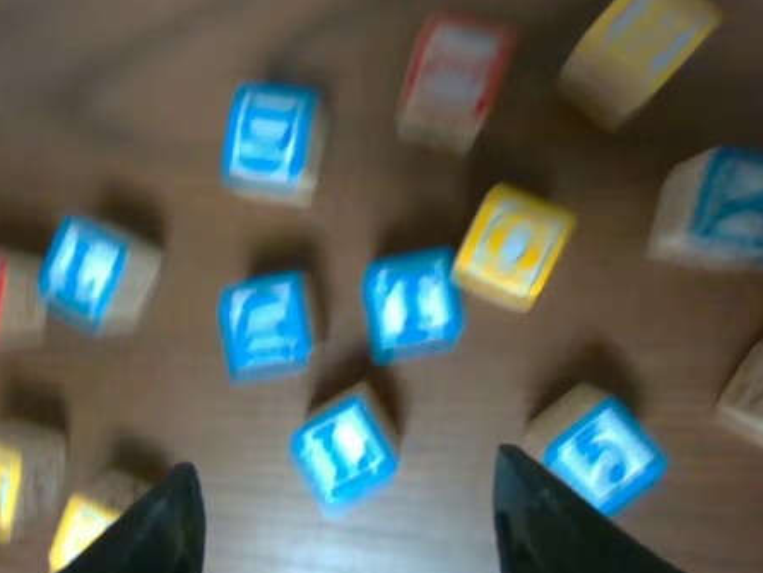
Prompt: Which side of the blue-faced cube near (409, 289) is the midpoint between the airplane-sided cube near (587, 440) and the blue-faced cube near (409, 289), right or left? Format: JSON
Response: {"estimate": "right"}

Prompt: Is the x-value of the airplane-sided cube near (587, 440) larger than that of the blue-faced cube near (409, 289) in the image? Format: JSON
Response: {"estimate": "yes"}

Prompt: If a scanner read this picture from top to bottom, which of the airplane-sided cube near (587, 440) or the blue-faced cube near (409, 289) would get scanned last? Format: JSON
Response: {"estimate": "the airplane-sided cube"}

